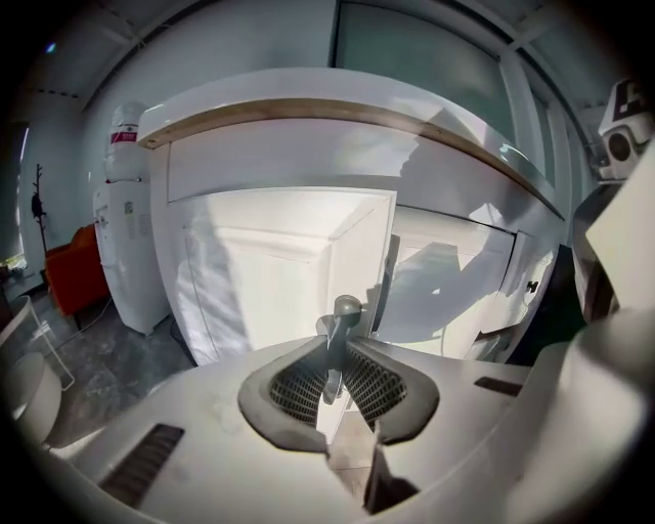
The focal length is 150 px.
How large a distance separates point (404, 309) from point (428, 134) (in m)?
0.238

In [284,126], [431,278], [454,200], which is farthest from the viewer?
[431,278]

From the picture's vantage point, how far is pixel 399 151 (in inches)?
5.64

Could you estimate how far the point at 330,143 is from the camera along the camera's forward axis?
140 mm

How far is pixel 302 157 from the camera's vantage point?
0.145 meters

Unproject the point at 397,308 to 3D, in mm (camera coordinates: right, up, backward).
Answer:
(103, -72, -218)

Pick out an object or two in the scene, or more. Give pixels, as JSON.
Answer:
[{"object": "handle", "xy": [344, 313]}, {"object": "door", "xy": [265, 275]}]

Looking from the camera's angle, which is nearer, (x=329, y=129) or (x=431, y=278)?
(x=329, y=129)

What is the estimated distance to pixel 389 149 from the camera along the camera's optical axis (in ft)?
0.468

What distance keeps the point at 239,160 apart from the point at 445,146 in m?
0.244

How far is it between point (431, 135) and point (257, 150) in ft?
0.652

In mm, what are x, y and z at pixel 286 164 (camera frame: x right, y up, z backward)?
(-47, 105, -147)

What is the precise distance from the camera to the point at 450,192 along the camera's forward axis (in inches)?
6.26

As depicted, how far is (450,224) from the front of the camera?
17.4 cm

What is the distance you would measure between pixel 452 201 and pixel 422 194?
0.050 meters

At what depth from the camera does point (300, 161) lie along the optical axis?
0.481ft

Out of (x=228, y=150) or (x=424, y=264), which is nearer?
(x=228, y=150)

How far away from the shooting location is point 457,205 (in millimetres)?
164
